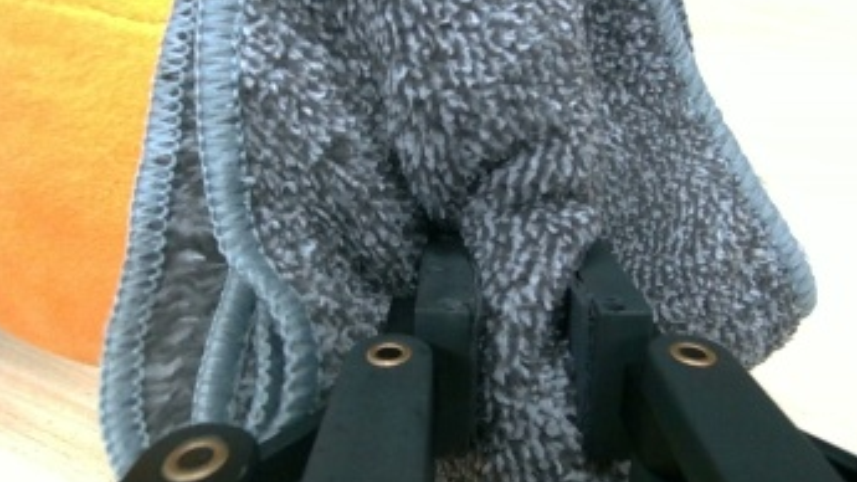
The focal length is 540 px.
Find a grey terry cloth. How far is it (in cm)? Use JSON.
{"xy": [421, 83], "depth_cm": 8.4}
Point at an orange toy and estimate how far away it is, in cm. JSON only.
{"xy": [50, 26], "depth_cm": 9.4}
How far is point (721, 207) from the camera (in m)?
0.11
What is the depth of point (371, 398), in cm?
6.3
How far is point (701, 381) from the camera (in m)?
0.07
